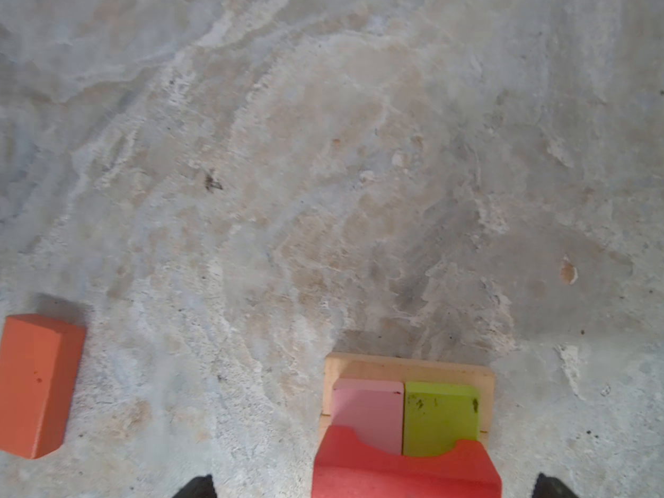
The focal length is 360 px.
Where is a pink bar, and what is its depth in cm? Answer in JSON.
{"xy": [366, 410], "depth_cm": 14.4}
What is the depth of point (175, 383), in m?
0.180
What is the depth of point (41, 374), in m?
0.170
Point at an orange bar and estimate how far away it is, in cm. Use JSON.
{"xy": [42, 344], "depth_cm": 17.0}
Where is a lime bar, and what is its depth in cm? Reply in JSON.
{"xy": [441, 408], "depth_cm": 14.2}
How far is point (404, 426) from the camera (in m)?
0.143
